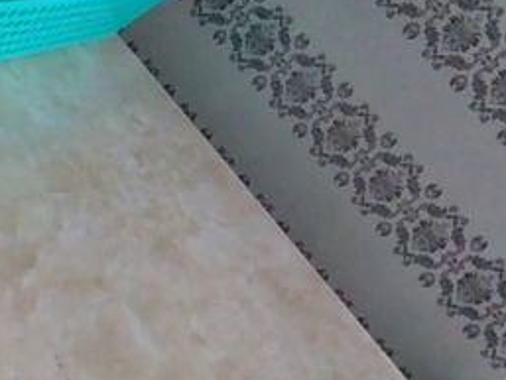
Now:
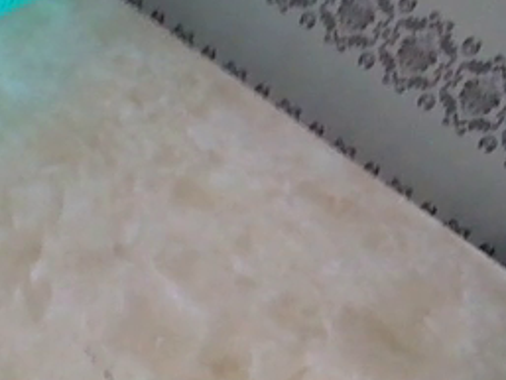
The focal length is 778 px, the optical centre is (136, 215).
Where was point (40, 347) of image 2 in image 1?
[18, 343]
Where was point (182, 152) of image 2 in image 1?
[168, 213]
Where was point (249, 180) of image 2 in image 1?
[219, 253]
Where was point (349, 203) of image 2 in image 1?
[298, 298]
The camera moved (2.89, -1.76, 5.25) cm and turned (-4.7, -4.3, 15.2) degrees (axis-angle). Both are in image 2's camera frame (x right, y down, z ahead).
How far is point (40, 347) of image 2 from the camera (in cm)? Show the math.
Same point in image 1: (18, 343)
Lens distortion: small
Corrected for the turn = (18, 343) rotated by (4.7, 4.3, -15.2) degrees = (106, 296)
Disparity in x = 106 - 40 = 66 px
Pixels from centre = 106 - 136 = -30 px
Depth = (focal length * move right - pixels from centre * move ahead) / disparity = (778 * 2.89 - (-30) * 5.25) / 66 = (2248.42 - (-157.5)) / 66 = 2405.92 / 66 = 36.5 cm
